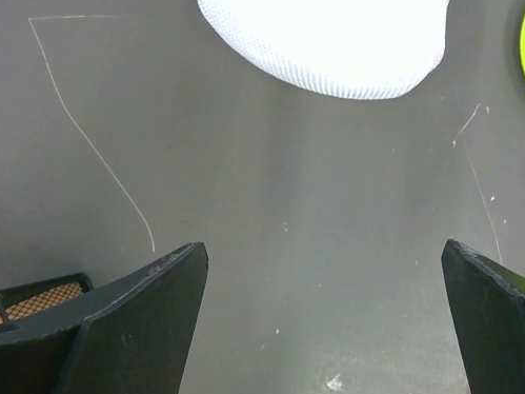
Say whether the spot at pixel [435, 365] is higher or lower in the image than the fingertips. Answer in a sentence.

The spot at pixel [435, 365] is lower in the image.

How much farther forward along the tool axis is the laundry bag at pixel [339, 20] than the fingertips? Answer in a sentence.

I'd say 146 mm.

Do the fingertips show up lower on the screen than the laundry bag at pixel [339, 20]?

Yes.

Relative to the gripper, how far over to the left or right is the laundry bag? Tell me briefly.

Just about 9 mm to the right.

